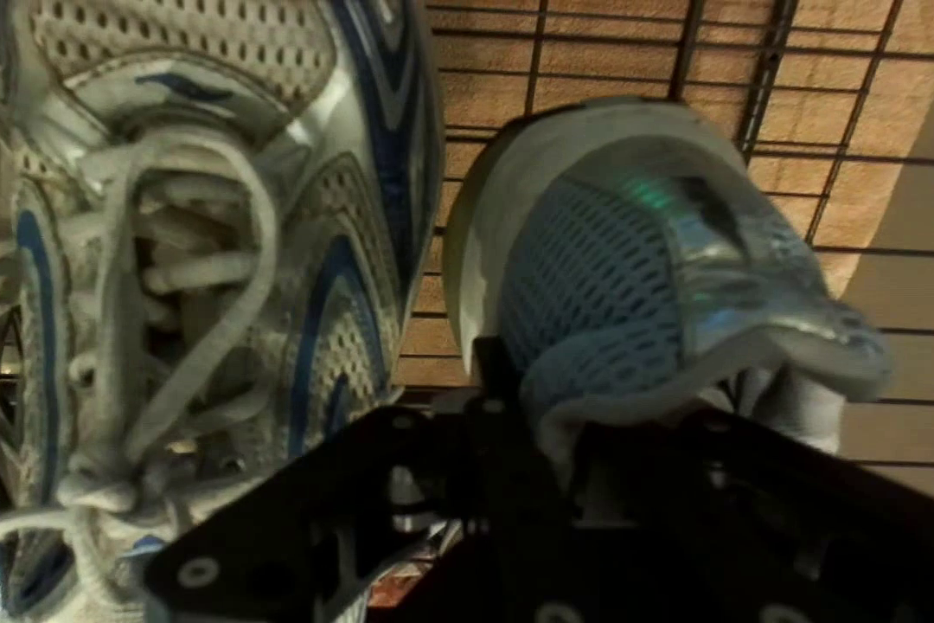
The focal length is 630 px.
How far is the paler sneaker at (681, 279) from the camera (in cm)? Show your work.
Actual size ≈ 6.4 cm
Opposite edges: (523, 403), (774, 207)
Apparent size = √((774 - 523)² + (403 - 207)²) = 318 px
Depth = focal length · actual size / apparent size = 630 · 6.4 / 318 = 12.7 cm
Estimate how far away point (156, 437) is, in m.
0.117
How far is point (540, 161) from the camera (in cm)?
16.3
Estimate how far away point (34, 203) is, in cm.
13.7
